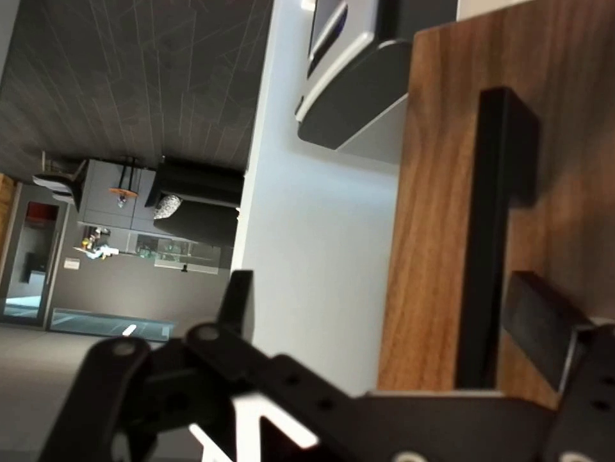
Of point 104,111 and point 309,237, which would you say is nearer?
point 309,237

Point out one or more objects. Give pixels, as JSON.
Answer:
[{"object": "black handle", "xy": [487, 256]}, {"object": "cabinet door", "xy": [594, 160]}]

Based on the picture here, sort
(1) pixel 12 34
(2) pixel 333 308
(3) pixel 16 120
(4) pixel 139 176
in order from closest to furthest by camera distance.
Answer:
(2) pixel 333 308 < (1) pixel 12 34 < (3) pixel 16 120 < (4) pixel 139 176

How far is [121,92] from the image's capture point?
377.1cm

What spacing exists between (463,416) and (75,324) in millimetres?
7577

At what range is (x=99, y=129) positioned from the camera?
182.70 inches

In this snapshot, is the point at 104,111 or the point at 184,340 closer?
the point at 184,340

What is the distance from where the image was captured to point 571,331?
127mm

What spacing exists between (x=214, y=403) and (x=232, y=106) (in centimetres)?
389.0

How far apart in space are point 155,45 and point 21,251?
17.787 feet

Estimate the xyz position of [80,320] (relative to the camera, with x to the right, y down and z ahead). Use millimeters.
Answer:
(-3314, 1305, 6729)

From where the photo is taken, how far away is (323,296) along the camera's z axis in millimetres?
939

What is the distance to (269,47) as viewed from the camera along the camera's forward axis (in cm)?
102.4

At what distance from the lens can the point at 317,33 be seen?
2.587 feet

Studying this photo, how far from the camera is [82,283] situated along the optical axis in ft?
22.246

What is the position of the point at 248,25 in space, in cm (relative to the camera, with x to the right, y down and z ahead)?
(-34.0, -118.8, 271.2)

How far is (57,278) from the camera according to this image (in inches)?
269.00

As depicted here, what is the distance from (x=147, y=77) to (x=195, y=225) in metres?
2.402
